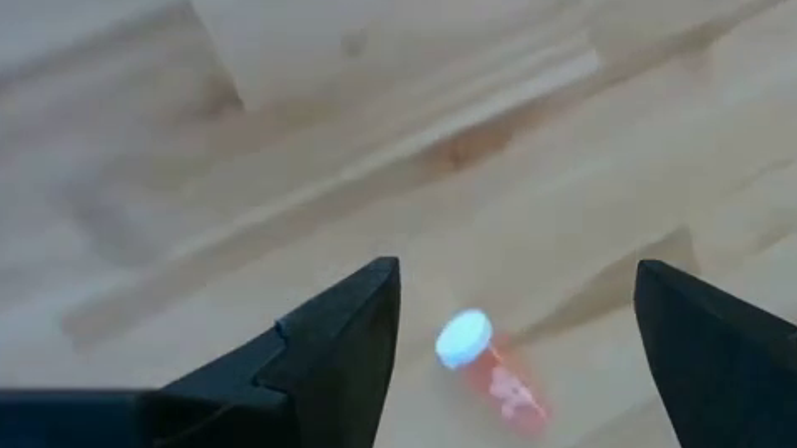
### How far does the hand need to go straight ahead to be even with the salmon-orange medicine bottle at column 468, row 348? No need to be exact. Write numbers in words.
eleven centimetres

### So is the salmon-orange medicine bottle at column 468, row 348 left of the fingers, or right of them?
left

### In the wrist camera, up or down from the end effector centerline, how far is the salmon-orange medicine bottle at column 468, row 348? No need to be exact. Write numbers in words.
down: ten centimetres

